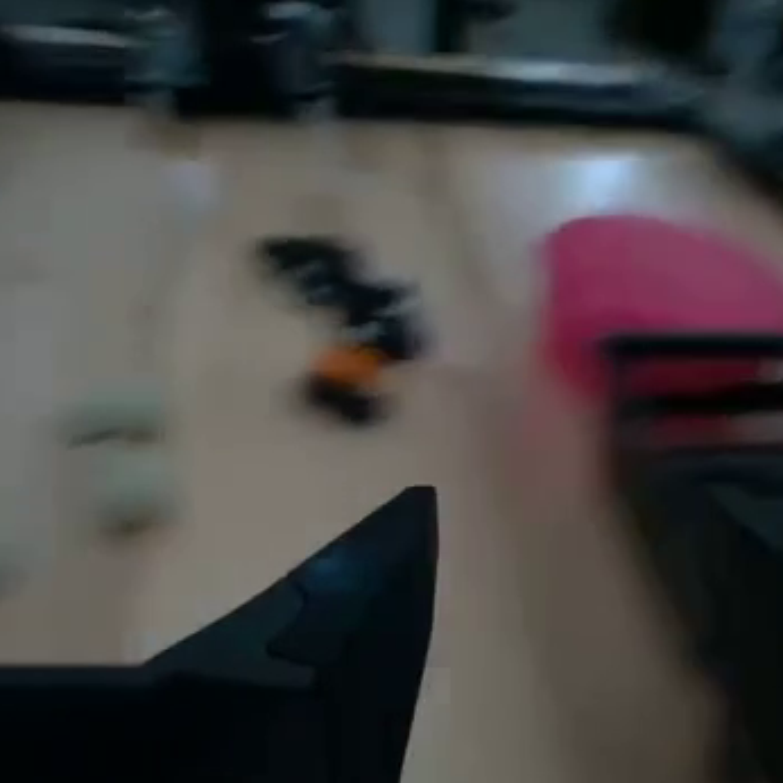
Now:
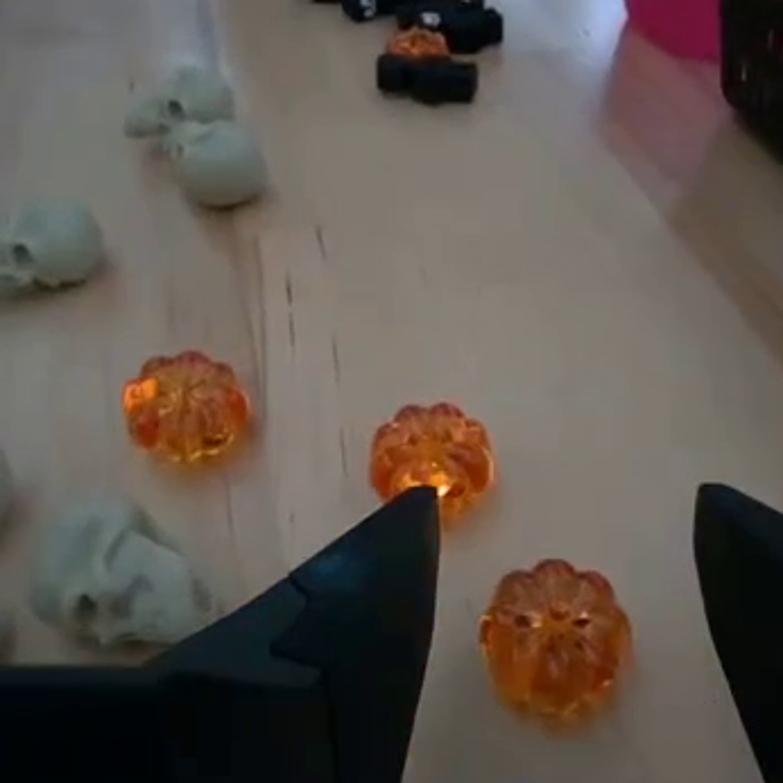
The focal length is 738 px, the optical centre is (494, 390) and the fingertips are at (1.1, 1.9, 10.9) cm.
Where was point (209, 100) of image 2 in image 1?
[138, 412]
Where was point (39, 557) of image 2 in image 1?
out of view
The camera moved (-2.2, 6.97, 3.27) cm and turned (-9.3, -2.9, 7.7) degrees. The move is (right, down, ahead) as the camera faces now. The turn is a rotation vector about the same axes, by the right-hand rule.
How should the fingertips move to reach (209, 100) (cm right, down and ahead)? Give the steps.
Same point in image 1: (138, 412)
Lens distortion: small
With the camera's turn undone = (138, 412) rotated by (9.3, 2.9, -7.7) degrees = (180, 337)
Disparity in y = 337 − 100 = 237 px
Pixels from centre = 337 − 390 = -53 px
Depth = (focal length × move down − pixels from centre × move ahead) / disparity = (738 × 6.97 − (-53) × 3.27) / 237 = (5143.86 − (-173.31)) / 237 = 5317.17 / 237 = 22.4 cm
Right of the camera = (x − centre x) × depth / focal length = (209 − 494) × 22.4 / 738 = -8.7 cm
Down from the camera = (y − centre y) × depth / focal length = (100 − 390) × 22.4 / 738 = -8.8 cm
From the fingertips = (right, down, depth) − fingertips = (-8.7, -8.8, 22.4) − (1.1, 1.9, 10.9) = (-9.8, -10.7, 11.5) cm
Between the fingers? no
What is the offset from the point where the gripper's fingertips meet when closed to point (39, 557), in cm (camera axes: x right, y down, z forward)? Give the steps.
Same point in image 1: out of view, so can't triangulate
Depth by eye ≈ 11.3 cm
Right of the camera = (x − centre x) × depth / focal length = (39 − 494) × 11.3 / 738 = -7.0 cm
Down from the camera = (y − centre y) × depth / focal length = (557 − 390) × 11.3 / 738 = 2.6 cm
From the fingertips = (right, down, depth) − fingertips = (-7.0, 2.6, 11.3) − (1.1, 1.9, 10.9) = (-8.1, 0.7, 0.4) cm
Between the fingers? no
